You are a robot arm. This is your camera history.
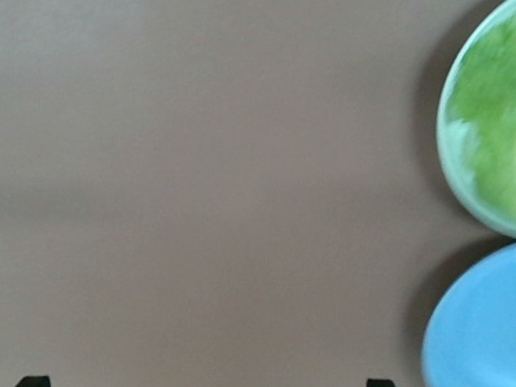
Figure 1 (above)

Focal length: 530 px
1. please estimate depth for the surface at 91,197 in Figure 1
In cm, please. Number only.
45.3
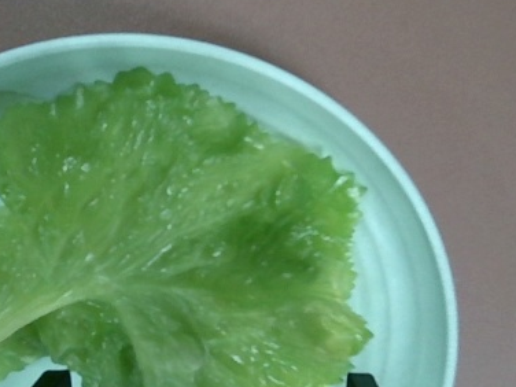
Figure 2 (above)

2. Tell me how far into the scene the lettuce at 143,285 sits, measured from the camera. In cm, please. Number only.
15.3
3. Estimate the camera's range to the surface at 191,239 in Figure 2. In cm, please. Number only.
15.6
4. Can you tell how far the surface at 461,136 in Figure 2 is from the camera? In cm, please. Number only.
18.7
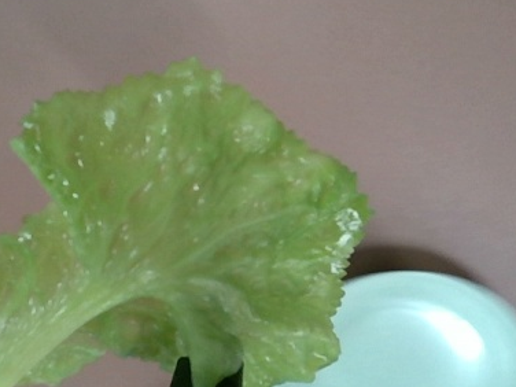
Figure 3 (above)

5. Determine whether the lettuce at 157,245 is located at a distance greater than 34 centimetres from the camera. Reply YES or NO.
NO.
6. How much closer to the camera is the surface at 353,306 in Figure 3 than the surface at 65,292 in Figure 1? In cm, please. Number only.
9.0
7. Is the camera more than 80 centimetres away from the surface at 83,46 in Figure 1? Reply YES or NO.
NO.
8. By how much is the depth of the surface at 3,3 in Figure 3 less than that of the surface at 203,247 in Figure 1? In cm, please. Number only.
10.4
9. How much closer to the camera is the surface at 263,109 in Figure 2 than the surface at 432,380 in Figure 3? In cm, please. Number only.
25.0
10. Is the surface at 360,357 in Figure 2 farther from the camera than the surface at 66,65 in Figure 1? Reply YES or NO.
NO.
